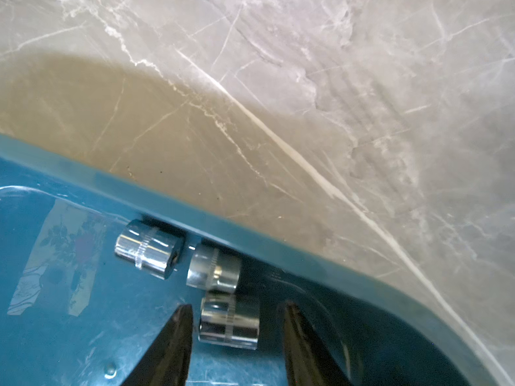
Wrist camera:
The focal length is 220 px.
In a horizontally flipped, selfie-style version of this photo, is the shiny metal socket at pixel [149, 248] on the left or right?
right
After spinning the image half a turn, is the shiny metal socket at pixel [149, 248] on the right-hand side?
yes
